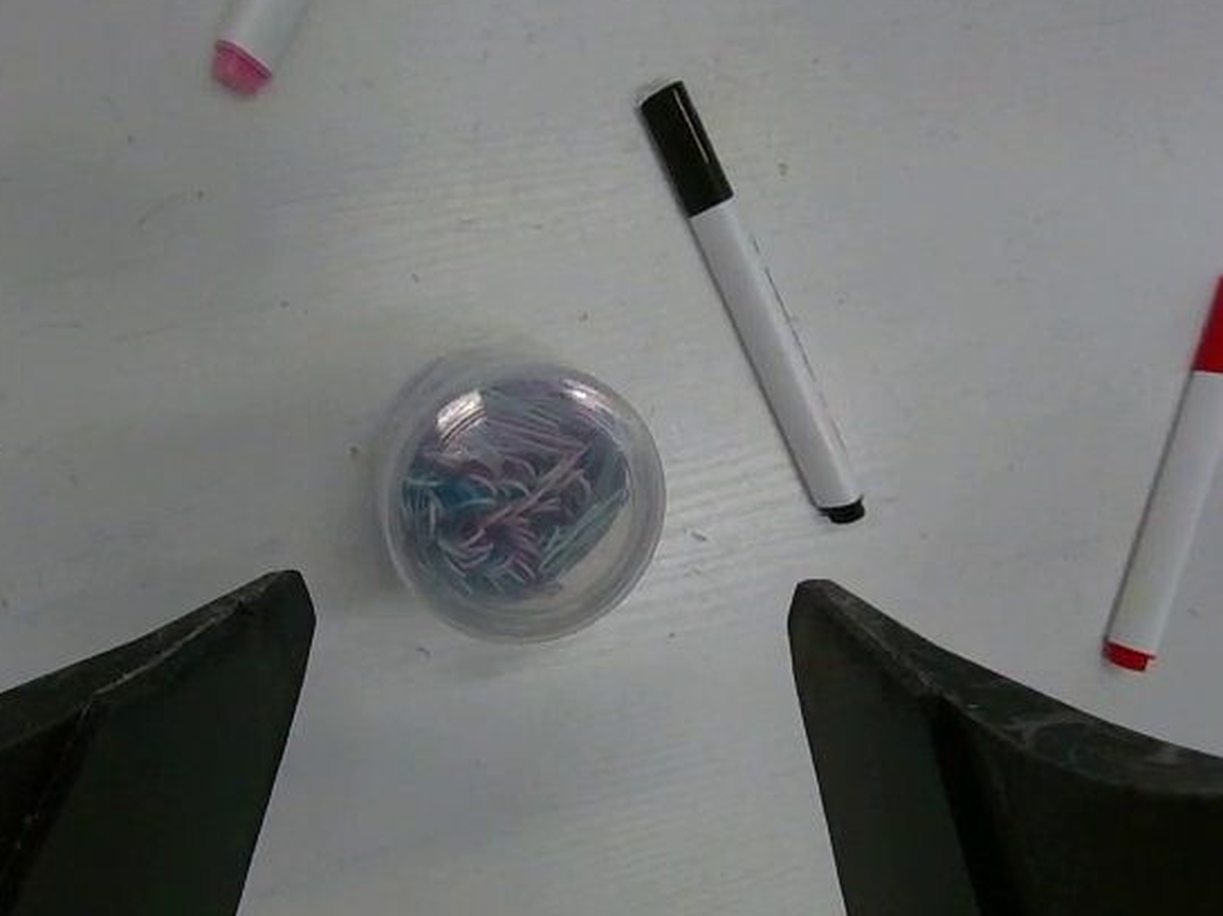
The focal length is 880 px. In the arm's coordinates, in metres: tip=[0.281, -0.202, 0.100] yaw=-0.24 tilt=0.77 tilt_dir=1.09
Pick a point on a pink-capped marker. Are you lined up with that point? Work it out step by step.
Pink-capped marker: at (243, 68)
Going straight down, the gripper lands at: (507, 543)
Gap right in the image ≈ -0.055 m
Gap up in the image ≈ 0.106 m
Image right, in the arm's axes = (cos(yaw), sin(yaw)) = (cos(-0.24), sin(-0.24)) = (0.971, -0.238)
Image up, in the arm's axes = (-sin(yaw), cos(yaw)) = (0.238, 0.971)
Move = gap right * image right + gap up * image up = -0.055 * (0.971, -0.238) + 0.106 * (0.238, 0.971) = (-0.028, 0.116) m
Goal = tip + move = (0.281, -0.202) + (-0.028, 0.116) = (0.253, -0.086) m
Length of the move = sqrt((-0.028)^2 + 0.116^2) = 0.119 m
Lined up (within 0.02 m)? 0.119 >= 0.02, so no
